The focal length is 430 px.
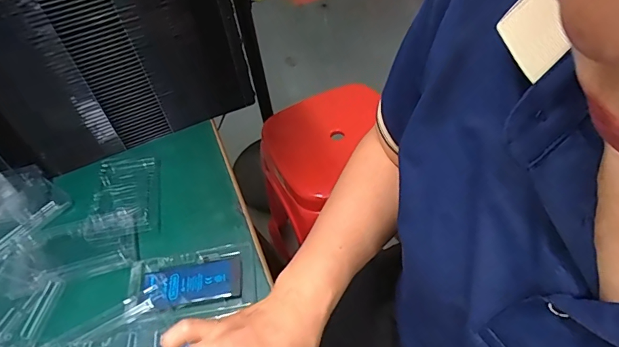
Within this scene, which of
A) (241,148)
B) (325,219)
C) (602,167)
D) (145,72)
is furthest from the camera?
(241,148)

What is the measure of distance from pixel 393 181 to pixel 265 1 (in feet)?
6.58

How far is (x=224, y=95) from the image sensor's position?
0.60m

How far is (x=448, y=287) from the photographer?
0.28 m

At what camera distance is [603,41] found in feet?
0.28

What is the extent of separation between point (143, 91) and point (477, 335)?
0.47m

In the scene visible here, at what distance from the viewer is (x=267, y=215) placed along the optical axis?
1404mm

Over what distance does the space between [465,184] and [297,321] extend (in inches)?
6.89

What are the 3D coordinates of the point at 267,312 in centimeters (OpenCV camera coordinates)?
(-3.4, 11.1, 34.9)

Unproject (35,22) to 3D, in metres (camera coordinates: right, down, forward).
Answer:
(-0.283, -0.156, 0.449)

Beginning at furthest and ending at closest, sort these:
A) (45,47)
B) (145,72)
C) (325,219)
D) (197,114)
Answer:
(197,114) > (145,72) > (45,47) > (325,219)

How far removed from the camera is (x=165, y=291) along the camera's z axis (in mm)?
434

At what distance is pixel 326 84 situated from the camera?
2.29 m

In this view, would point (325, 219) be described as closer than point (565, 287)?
No

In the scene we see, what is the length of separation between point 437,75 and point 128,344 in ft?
1.19

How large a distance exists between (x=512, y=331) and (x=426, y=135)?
12.4 cm

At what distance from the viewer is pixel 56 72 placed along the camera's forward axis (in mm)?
491

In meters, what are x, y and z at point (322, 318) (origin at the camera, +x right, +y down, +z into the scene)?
(0.010, 0.118, 0.352)

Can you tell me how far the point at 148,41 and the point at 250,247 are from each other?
10.64 inches

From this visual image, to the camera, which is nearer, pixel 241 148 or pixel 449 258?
pixel 449 258

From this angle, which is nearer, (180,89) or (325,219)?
(325,219)

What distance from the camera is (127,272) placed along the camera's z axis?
0.46 metres

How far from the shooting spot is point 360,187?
0.42 metres
